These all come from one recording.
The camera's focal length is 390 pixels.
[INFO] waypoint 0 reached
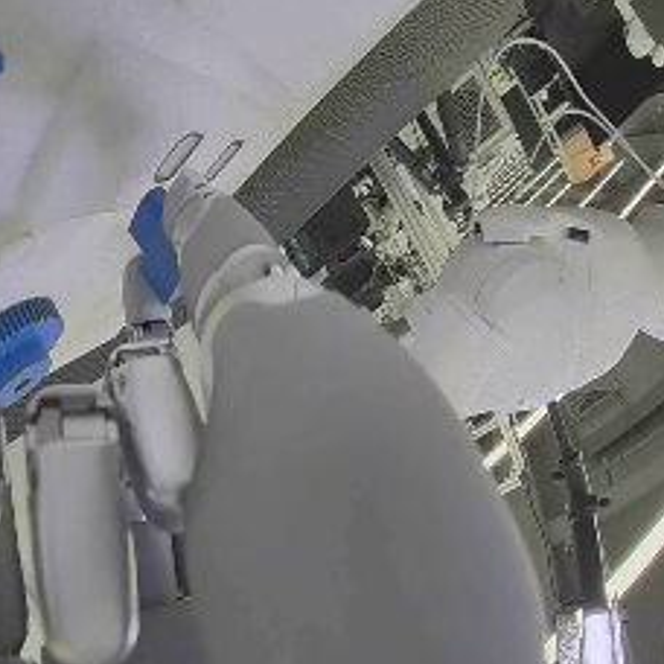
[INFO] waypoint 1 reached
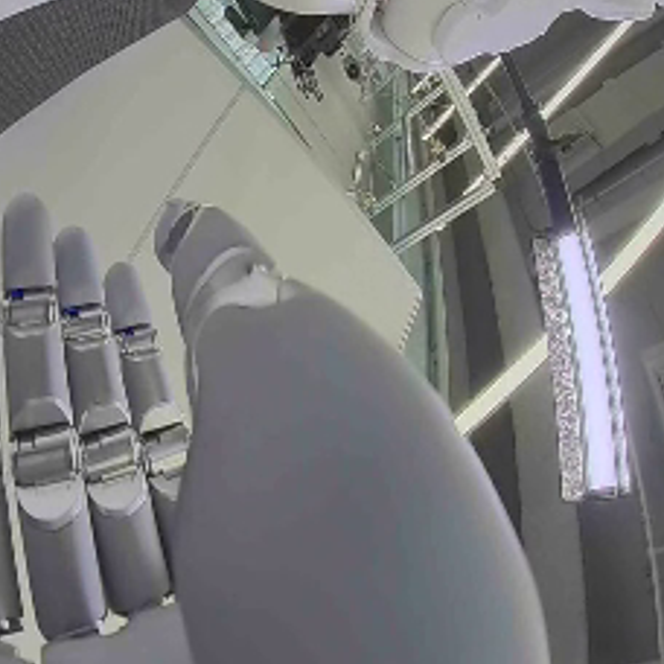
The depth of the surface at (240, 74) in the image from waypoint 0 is 5.3 inches.
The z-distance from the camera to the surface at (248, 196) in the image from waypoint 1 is 50.6 inches.
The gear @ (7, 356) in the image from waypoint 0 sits 5.4 inches from the camera.
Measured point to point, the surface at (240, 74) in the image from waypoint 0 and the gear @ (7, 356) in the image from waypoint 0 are 5.6 inches apart.
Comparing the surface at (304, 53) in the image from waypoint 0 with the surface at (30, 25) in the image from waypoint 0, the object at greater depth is the surface at (304, 53) in the image from waypoint 0.
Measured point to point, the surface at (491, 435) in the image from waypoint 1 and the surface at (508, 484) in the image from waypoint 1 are 12.5 inches apart.
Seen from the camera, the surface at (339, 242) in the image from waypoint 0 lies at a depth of 67.4 inches.
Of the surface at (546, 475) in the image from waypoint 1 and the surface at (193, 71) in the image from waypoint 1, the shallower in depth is the surface at (193, 71) in the image from waypoint 1.
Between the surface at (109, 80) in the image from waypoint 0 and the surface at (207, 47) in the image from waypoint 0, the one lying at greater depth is the surface at (207, 47) in the image from waypoint 0.
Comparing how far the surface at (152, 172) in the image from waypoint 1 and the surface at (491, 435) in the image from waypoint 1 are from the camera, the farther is the surface at (491, 435) in the image from waypoint 1.
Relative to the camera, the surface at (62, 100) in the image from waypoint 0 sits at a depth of 3.1 inches.
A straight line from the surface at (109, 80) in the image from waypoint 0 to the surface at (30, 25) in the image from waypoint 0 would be 1.3 inches long.
